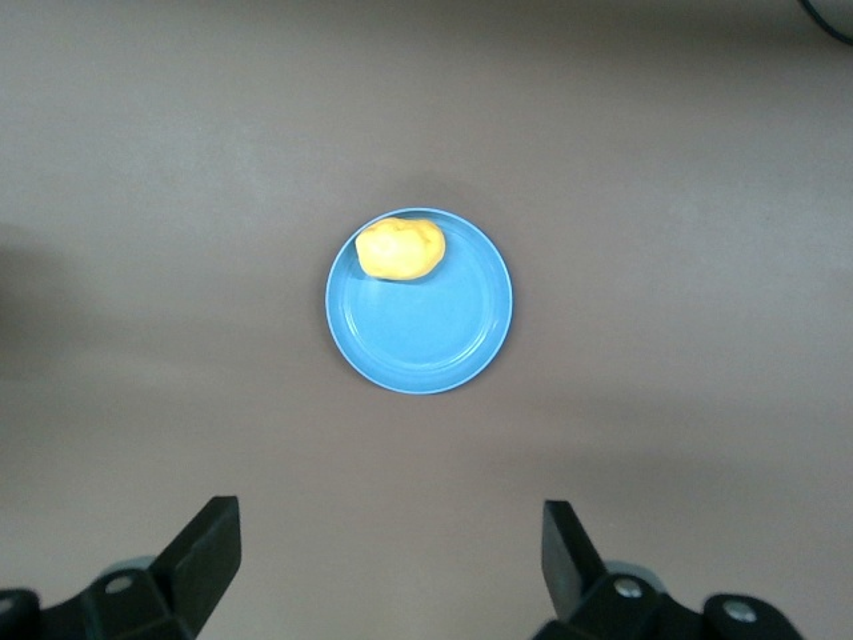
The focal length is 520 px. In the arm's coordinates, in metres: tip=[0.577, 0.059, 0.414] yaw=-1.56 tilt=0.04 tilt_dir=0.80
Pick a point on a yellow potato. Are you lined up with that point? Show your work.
Yellow potato: at (397, 247)
Where the gripper would land: (426, 342)
Gap right in the image ≈ -0.025 m
Gap up in the image ≈ 0.102 m
Image right, in the arm's axes = (cos(yaw), sin(yaw)) = (cos(-1.56), sin(-1.56)) = (0.011, -1.000)
Image up, in the arm's axes = (-sin(yaw), cos(yaw)) = (1.000, 0.011)
Move = gap right × image right + gap up × image up = -0.025 × (0.011, -1.000) + 0.102 × (1.000, 0.011) = (0.102, 0.026) m
New position = tip + move = (0.577, 0.059) + (0.102, 0.026) = (0.679, 0.085) m
Distance to move = √(0.102² + 0.026²) = 0.105 m
Lined up (within 0.02 m)? 0.105 ≥ 0.02, so no
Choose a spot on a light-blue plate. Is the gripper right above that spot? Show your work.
Light-blue plate: at (419, 336)
Where the gripper would land: (426, 342)
Gap right in the image ≈ -0.007 m
Gap up in the image ≈ 0.007 m
Image right, in the arm's axes = (cos(yaw), sin(yaw)) = (cos(-1.56), sin(-1.56)) = (0.011, -1.000)
Image up, in the arm's axes = (-sin(yaw), cos(yaw)) = (1.000, 0.011)
Move = gap right × image right + gap up × image up = -0.007 × (0.011, -1.000) + 0.007 × (1.000, 0.011) = (0.007, 0.007) m
New position = tip + move = (0.577, 0.059) + (0.007, 0.007) = (0.584, 0.066) m
Distance to move = √(0.007² + 0.007²) = 0.010 m
Lined up (within 0.02 m)? 0.010 < 0.02, so yes
